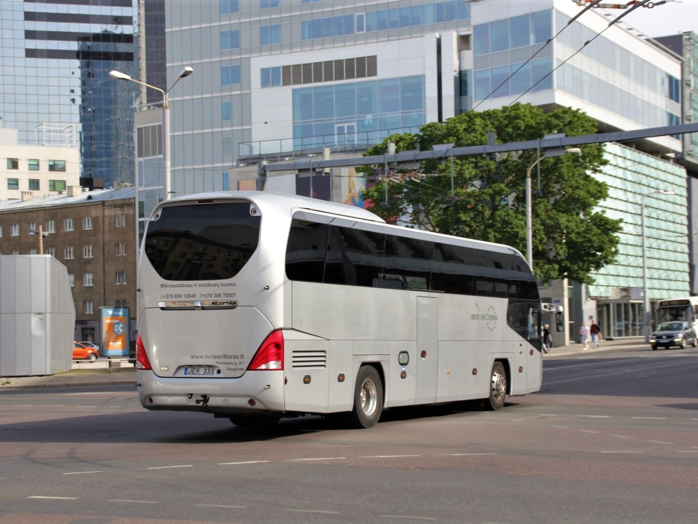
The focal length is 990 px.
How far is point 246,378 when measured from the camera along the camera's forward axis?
44.1 feet

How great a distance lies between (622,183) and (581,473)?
65248 millimetres

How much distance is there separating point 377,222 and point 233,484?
7.39 meters

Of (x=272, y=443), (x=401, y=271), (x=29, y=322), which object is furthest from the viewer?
(x=29, y=322)

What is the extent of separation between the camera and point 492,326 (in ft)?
65.5

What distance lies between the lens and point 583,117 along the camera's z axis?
48.1 metres

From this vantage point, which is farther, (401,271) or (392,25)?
(392,25)

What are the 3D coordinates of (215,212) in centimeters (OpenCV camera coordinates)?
(-187, -69, 1391)

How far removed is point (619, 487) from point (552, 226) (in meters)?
38.0

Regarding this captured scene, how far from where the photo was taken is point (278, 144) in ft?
248

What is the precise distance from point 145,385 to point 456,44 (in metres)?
62.5

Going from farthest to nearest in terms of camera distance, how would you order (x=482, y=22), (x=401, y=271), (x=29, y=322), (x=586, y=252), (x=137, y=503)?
1. (x=482, y=22)
2. (x=586, y=252)
3. (x=29, y=322)
4. (x=401, y=271)
5. (x=137, y=503)

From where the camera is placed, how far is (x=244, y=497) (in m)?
9.03

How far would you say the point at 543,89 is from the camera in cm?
6364

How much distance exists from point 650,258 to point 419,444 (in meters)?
68.4

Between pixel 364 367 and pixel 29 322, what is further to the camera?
pixel 29 322

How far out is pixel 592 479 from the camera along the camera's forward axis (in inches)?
408

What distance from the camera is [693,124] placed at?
24726mm

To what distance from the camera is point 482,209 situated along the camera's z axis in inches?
1824

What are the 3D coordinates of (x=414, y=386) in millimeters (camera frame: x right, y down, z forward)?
(1128, 2127, 16952)

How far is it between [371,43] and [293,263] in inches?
2490

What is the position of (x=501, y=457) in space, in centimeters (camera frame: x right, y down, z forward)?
(186, 238, 1209)
